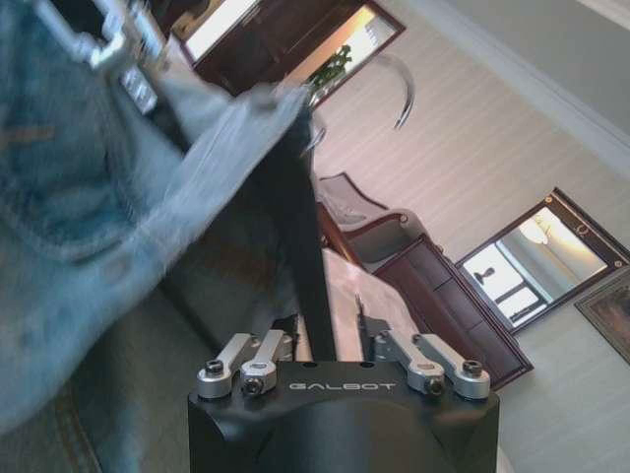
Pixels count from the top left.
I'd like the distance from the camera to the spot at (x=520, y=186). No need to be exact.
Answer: About 3.0 m.
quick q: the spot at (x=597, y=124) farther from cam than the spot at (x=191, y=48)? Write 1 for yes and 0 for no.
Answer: 0
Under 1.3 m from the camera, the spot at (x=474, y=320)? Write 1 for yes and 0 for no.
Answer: 0
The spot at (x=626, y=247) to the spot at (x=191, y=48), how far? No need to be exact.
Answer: About 4.4 m.
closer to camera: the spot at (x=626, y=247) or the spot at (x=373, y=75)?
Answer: The spot at (x=626, y=247).
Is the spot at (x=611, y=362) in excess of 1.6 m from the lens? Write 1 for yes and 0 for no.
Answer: 1
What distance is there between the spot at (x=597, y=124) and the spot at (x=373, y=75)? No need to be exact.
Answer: About 2.0 m.
